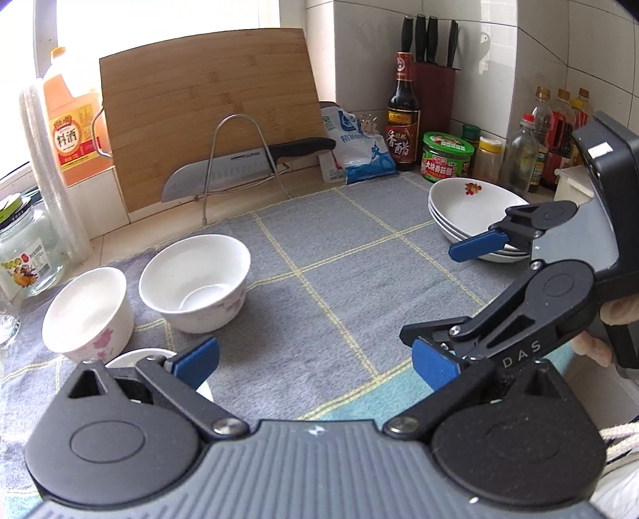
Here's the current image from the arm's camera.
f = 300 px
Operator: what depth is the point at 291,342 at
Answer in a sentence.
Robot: From where the picture was taken, the point at 291,342 is about 268 mm away.
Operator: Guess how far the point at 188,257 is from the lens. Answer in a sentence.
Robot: The z-distance from the camera to the point at 188,257 is 305 mm.
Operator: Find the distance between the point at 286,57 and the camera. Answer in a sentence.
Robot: The point at 286,57 appears at a camera distance of 426 mm.
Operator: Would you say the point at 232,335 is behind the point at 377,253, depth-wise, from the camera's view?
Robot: no
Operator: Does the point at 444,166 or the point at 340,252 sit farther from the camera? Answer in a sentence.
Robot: Of the point at 444,166 and the point at 340,252, the one farther from the camera is the point at 444,166.
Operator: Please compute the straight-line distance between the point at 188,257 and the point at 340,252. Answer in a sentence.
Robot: From the point at 188,257 to the point at 340,252 it is 182 mm.
